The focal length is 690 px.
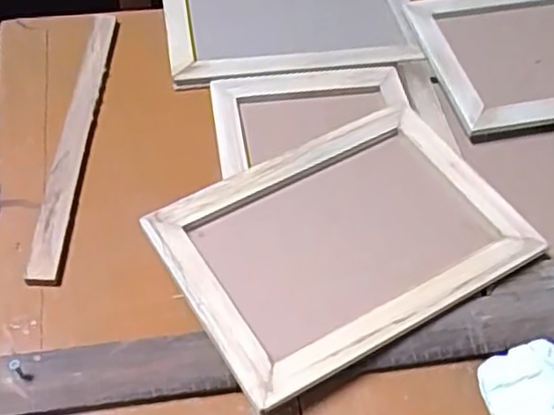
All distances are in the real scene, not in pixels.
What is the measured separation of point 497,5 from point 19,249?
0.60 meters

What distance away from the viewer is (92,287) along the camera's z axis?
620 mm

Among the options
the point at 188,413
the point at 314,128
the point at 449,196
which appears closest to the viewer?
the point at 188,413

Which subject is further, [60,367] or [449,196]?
[449,196]

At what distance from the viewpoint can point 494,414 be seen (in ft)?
1.69

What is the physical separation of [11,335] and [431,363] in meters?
0.34

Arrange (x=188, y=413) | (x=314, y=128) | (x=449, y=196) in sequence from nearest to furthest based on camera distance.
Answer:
1. (x=188, y=413)
2. (x=449, y=196)
3. (x=314, y=128)

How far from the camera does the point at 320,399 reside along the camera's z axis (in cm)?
54.5

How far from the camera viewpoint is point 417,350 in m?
0.56

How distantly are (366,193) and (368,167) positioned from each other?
0.03 meters

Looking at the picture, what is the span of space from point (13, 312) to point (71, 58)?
309 millimetres

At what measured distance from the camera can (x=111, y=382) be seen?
1.747ft

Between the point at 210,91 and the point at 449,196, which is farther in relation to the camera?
the point at 210,91

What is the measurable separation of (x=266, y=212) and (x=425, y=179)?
0.521ft

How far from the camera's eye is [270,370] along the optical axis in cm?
52.7

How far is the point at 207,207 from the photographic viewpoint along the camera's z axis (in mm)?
626

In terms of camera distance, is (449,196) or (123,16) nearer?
(449,196)

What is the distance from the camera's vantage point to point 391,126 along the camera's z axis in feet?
2.25

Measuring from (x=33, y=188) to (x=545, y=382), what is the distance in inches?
18.58

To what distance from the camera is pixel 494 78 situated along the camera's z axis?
76.4 cm

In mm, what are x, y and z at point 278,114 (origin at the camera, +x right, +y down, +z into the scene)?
(2, -99, 734)

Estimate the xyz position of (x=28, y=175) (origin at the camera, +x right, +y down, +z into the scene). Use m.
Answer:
(-0.238, -0.031, 0.658)

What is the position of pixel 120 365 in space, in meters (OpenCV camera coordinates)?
(-0.123, 0.123, 0.538)
